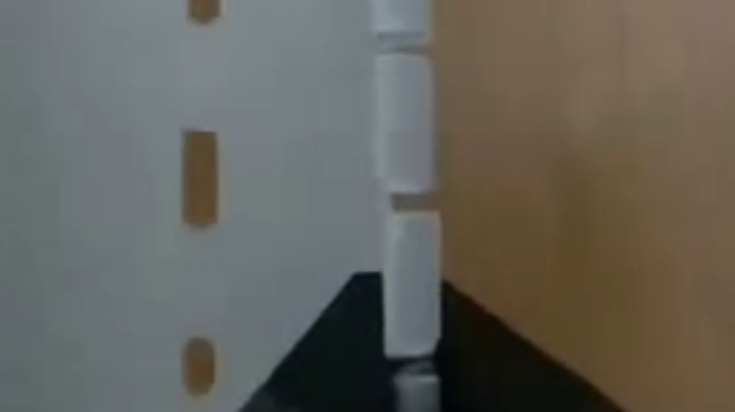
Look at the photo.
Prompt: How far from the camera would you say the white slotted channel at (121, 4) is? A rough figure will do.
Response: The estimated depth of the white slotted channel at (121, 4) from the camera is 14cm.

Prompt: How far from the camera would you say the spot at pixel (536, 336) is? A rough figure will do.
Response: The estimated depth of the spot at pixel (536, 336) from the camera is 13cm.

Prompt: How far from the camera would you say the spot at pixel (627, 341) is? A rough figure will do.
Response: The estimated depth of the spot at pixel (627, 341) from the camera is 13cm.

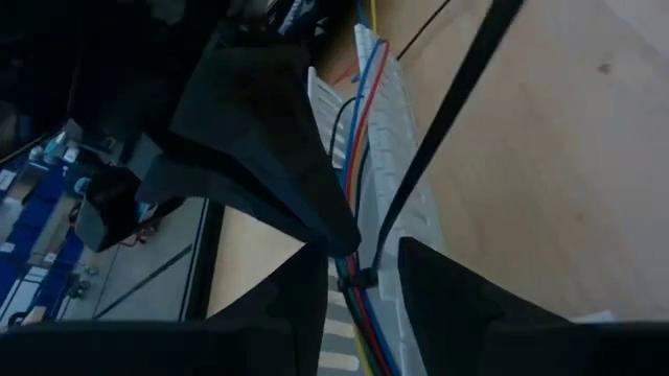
Prompt: How far from the camera would you say the spot at pixel (624, 72) is? A rough figure will do.
Response: The estimated depth of the spot at pixel (624, 72) from the camera is 13cm.

Prompt: How far from the camera would you say the spot at pixel (40, 259) is? A rough figure will do.
Response: The estimated depth of the spot at pixel (40, 259) from the camera is 381cm.

Prompt: How far from the camera would you say the spot at pixel (419, 62) is? A rough figure will do.
Response: The estimated depth of the spot at pixel (419, 62) from the camera is 23cm.

